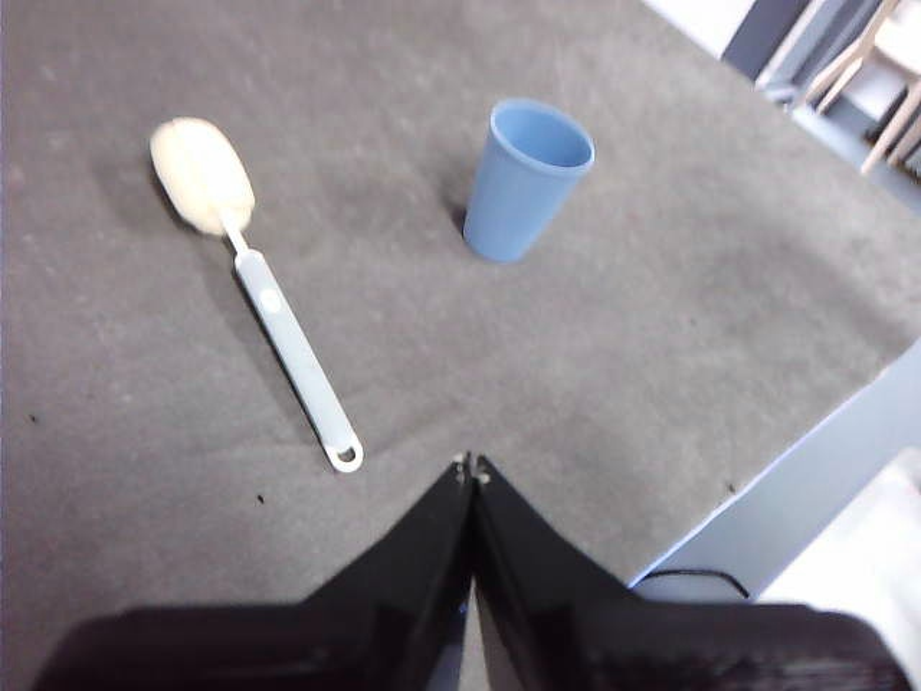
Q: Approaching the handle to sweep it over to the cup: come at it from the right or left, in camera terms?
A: left
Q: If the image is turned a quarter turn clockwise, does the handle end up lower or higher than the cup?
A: higher
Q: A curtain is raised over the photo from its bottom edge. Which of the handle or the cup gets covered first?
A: the handle
